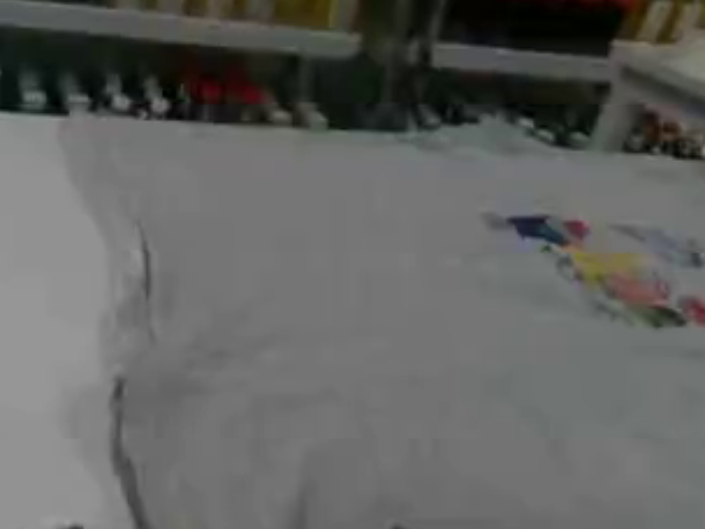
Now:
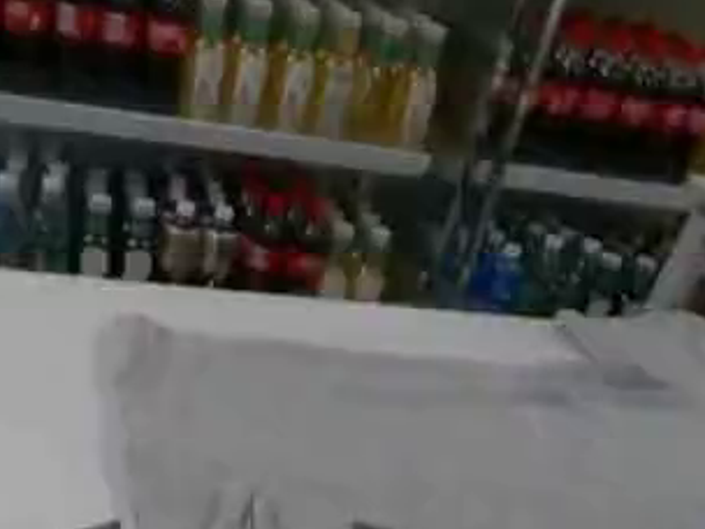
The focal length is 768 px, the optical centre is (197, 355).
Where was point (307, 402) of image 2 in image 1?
[210, 201]
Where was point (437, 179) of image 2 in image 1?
[368, 60]
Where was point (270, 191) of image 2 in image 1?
[204, 80]
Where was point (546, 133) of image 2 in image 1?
[472, 9]
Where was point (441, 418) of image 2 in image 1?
[339, 212]
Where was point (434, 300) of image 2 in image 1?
hidden
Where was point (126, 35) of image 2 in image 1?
out of view
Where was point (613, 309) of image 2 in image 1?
hidden
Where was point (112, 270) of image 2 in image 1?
hidden
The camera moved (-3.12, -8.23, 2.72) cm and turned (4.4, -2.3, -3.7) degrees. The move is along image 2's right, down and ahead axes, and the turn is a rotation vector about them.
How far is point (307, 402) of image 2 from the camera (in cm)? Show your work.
Match in image 1: (210, 201)
Lens distortion: small
Without the rotation = (210, 201) rotated by (-4.4, 2.3, 3.7) degrees = (248, 263)
Shift in y = 263 - 402 = -139 px
Pixels from centre = 263 - 355 = -92 px
Depth = (focal length × move down - pixels from centre × move ahead) / shift = (768 × (-8.23) - (-92) × 2.72) / (-139) = (-6320.64 - (-250.24)) / (-139) = -6070.4 / (-139) = 43.7 cm
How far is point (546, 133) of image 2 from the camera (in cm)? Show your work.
Match in image 1: (472, 9)
Lens distortion: small
Without the rotation = (472, 9) rotated by (-4.4, 2.3, 3.7) degrees = (518, 92)
Shift in y = 92 - 133 = -41 px
Pixels from centre = 92 - 355 = -263 px
Depth = (focal length × move down - pixels from centre × move ahead) / shift = (768 × (-8.23) - (-263) × 2.72) / (-41) = (-6320.64 - (-715.36)) / (-41) = -5605.28 / (-41) = 136.7 cm
